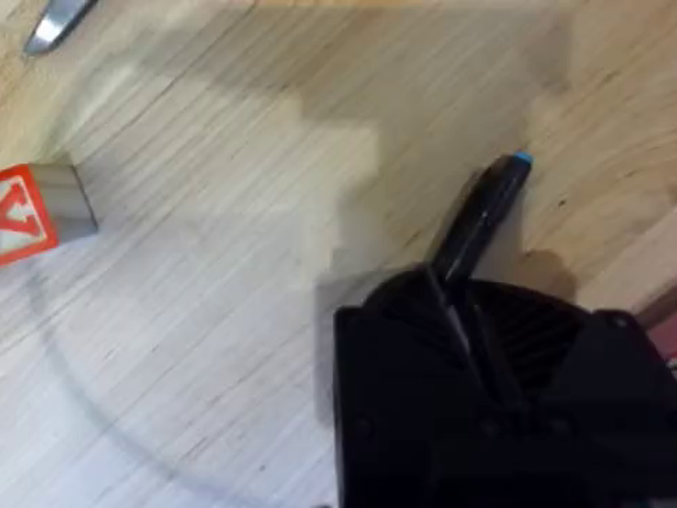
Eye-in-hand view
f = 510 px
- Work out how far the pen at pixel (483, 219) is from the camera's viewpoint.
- 19.1 centimeters.
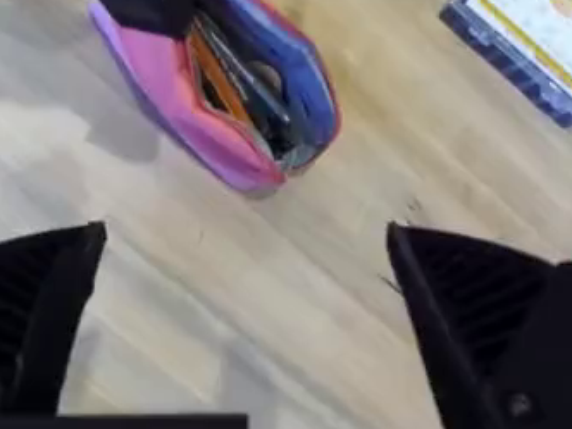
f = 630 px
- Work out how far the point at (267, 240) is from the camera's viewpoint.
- 53.4 centimeters.
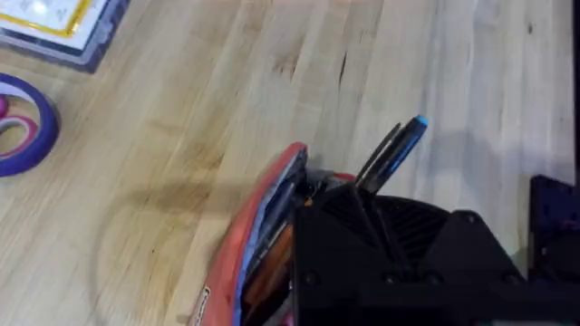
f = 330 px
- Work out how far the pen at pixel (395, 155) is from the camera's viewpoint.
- 18.8 centimeters.
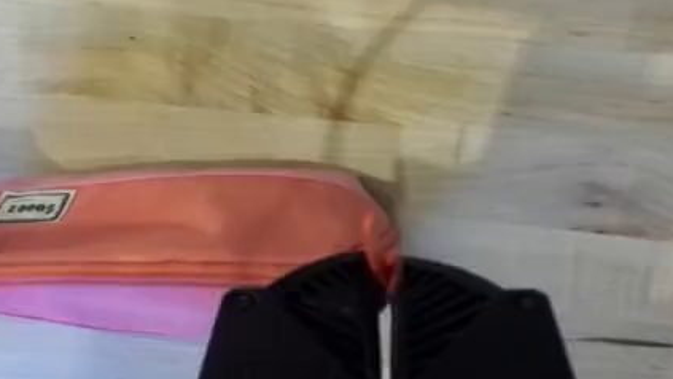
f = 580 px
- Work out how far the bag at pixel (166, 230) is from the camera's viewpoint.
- 24.2 centimeters.
